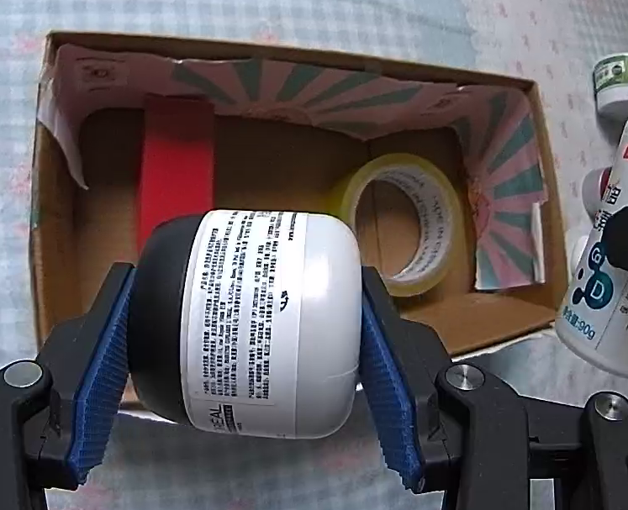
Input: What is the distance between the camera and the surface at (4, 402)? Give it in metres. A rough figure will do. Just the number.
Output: 0.07
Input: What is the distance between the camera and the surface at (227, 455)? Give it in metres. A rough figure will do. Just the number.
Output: 0.33
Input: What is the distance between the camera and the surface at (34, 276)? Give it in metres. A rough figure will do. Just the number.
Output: 0.20
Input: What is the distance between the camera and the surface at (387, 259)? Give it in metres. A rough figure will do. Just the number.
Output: 0.38
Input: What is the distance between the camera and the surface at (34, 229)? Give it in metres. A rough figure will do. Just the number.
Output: 0.20
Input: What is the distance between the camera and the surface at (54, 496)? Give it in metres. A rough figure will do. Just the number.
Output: 0.28
